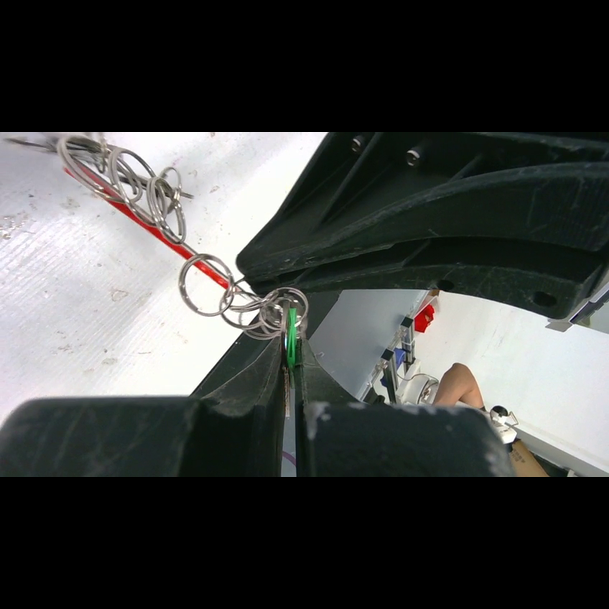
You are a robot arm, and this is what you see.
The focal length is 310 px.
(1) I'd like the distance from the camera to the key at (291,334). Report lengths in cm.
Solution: 12.3 cm
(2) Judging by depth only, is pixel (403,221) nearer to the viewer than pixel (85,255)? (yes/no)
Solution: Yes
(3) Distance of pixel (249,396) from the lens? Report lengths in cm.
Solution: 7.9 cm
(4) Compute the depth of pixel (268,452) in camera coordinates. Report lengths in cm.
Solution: 7.8 cm
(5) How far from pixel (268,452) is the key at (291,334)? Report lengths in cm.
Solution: 5.3 cm
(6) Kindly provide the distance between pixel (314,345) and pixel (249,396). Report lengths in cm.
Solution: 45.8 cm
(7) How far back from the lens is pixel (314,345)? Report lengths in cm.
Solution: 53.4 cm
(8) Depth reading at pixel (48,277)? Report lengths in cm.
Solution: 20.6 cm
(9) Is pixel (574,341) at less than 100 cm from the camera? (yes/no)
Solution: No
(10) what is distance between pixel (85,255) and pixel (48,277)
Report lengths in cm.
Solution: 2.6 cm
